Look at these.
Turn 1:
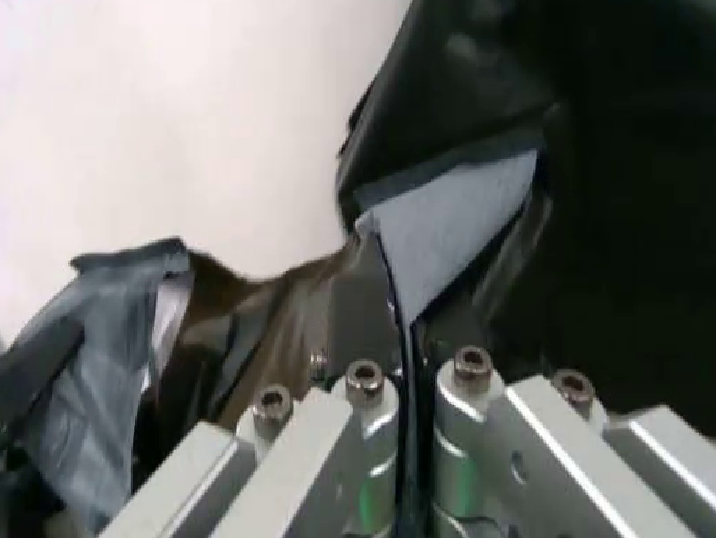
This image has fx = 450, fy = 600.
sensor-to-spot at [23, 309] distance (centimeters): 63.5
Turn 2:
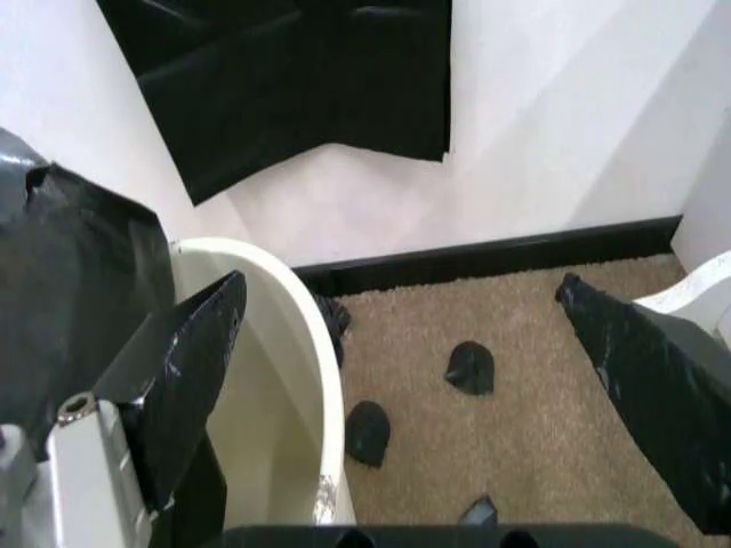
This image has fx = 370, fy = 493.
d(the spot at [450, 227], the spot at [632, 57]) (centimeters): 24.9
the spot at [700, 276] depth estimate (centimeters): 43.2
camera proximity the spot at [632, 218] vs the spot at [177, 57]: spot at [177, 57]
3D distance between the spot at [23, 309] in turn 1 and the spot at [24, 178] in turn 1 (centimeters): 17.9
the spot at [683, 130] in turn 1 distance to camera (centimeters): 31.5
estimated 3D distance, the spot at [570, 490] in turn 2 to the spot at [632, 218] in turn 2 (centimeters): 30.9
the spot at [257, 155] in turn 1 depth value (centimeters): 44.8
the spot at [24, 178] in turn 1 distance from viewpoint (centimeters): 53.6
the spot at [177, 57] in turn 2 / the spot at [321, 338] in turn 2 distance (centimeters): 26.4
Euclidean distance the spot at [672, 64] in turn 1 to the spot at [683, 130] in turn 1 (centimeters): 3.6
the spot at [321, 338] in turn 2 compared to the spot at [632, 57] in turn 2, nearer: spot at [321, 338] in turn 2
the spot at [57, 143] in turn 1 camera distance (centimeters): 50.3
